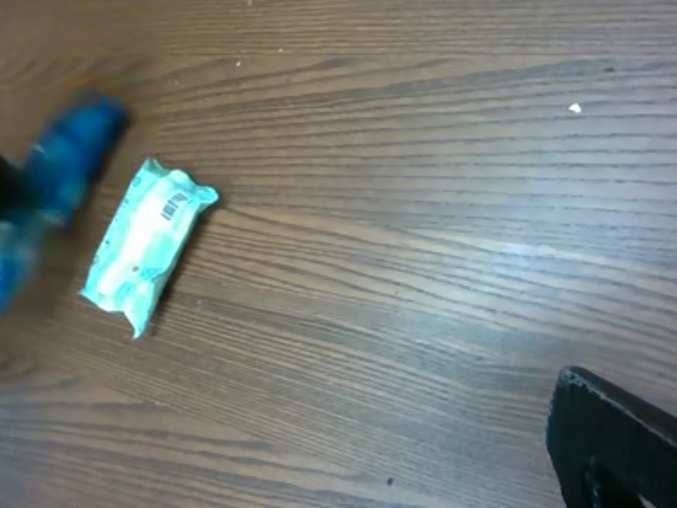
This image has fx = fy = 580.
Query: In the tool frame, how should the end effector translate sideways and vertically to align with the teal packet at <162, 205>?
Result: left: 82 mm / down: 126 mm
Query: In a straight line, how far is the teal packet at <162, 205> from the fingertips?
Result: 357 mm
